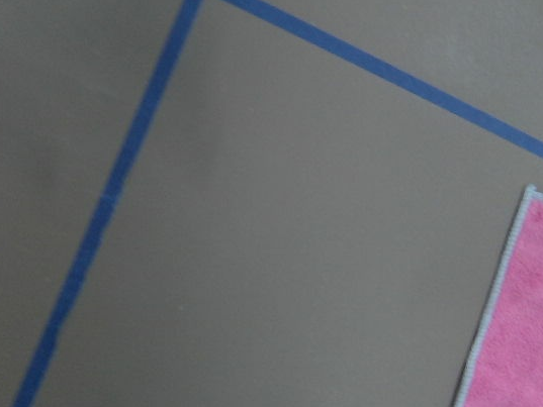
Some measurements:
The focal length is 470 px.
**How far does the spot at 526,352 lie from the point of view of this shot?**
around 0.337m

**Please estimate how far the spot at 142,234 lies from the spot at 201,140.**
around 0.067m

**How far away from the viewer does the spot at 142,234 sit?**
around 0.280m

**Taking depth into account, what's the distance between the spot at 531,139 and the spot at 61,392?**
around 0.347m

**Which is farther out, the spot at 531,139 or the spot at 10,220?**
the spot at 531,139

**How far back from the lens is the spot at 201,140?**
around 0.284m

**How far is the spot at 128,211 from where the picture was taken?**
around 0.278m

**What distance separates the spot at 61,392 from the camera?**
around 0.278m

